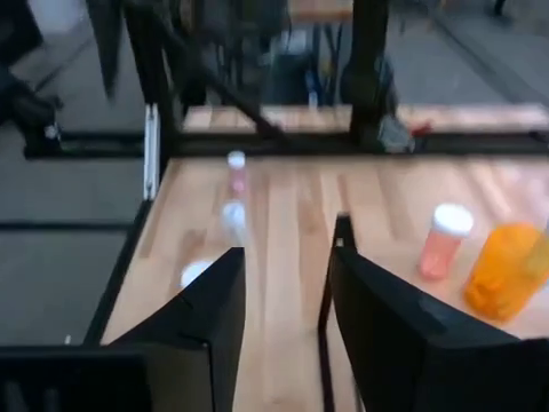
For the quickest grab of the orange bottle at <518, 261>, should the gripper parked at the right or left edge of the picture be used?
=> Right
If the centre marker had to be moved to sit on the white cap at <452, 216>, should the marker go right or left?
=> Right
